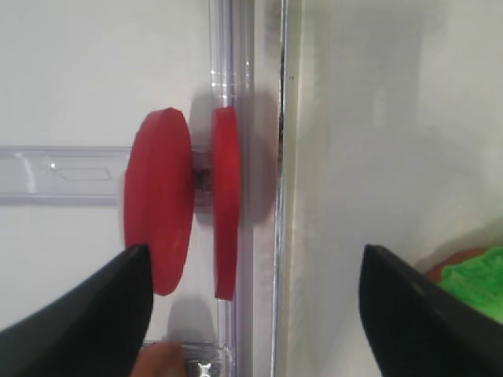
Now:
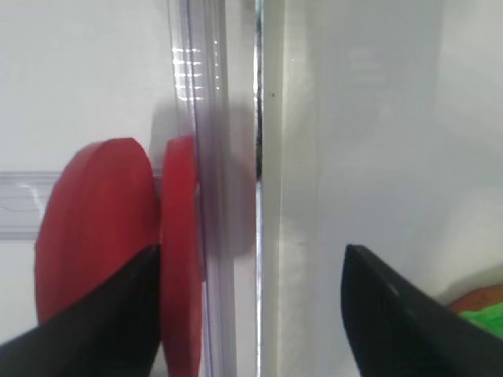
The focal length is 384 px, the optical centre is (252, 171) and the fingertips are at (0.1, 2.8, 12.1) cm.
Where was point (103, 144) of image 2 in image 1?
[165, 111]
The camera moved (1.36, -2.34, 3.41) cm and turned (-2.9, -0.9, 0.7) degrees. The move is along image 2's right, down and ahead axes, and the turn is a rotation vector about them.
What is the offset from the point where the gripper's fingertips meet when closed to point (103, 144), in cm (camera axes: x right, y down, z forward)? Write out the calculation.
Same point in image 1: (165, 111)
Lens distortion: small
Corrected for the turn = (165, 111) rotated by (2.9, 0.9, -0.7) degrees = (170, 92)
Shift in x = 170 - 103 = 67 px
Pixels from centre = 170 - 252 = -82 px
Depth = (focal length · move right - pixels from centre · move ahead) / shift = (384 · 1.36 - (-82) · 3.41) / 67 = (522.24 - (-279.62)) / 67 = 801.86 / 67 = 12.0 cm
Right of the camera = (x - centre x) · depth / focal length = (103 - 252) · 12.0 / 384 = -4.7 cm
Down from the camera = (y - centre y) · depth / focal length = (144 - 171) · 12.0 / 384 = -0.8 cm
Offset = (right, down, depth) - fingertips = (-4.7, -0.8, 12.0) - (0.1, 2.8, 12.1) = (-4.8, -3.6, -0.1) cm
Would closing now pinch that exact spot? no
